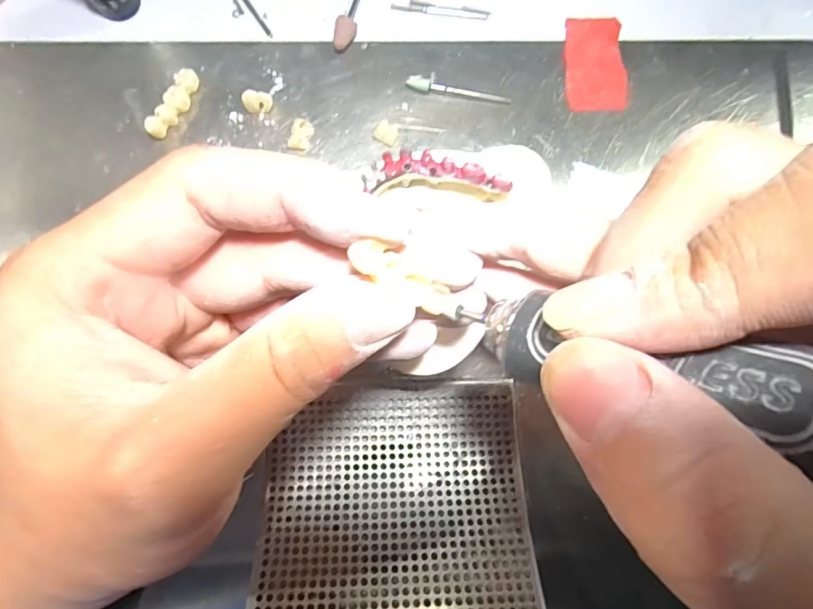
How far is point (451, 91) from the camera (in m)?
0.203
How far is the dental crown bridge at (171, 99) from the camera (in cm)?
19.9
